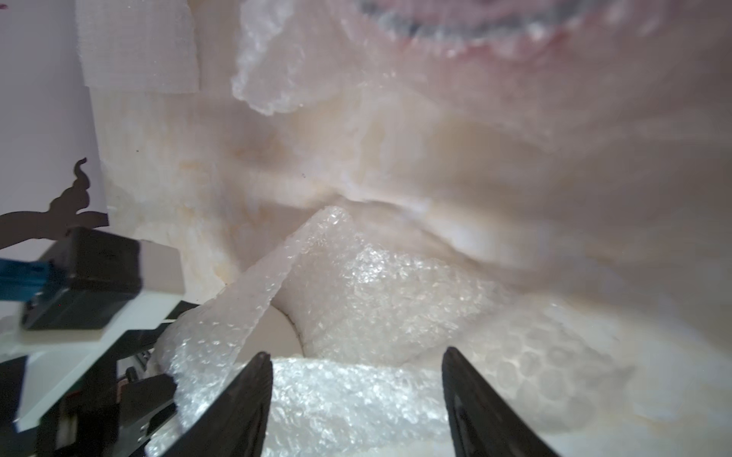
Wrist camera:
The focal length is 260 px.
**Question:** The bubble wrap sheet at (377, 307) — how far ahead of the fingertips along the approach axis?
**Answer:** Roughly 0.065 m.

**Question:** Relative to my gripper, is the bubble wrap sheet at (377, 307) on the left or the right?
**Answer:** Right.

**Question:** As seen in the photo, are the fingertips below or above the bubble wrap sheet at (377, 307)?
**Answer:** Below.

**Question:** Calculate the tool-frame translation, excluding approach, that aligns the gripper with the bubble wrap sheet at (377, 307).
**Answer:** Right: 0.012 m, down: 0.035 m.

